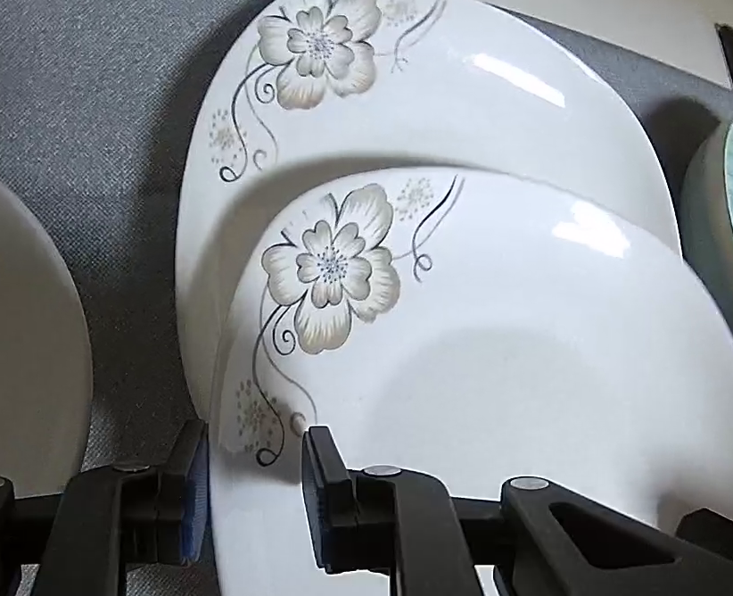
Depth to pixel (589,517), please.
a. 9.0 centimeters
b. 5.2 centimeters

a. 9.0 centimeters

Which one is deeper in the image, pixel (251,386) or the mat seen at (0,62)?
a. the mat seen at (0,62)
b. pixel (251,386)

a. the mat seen at (0,62)

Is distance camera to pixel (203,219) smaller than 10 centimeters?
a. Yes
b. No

b. No

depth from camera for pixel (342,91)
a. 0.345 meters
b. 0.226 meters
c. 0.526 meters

b. 0.226 meters

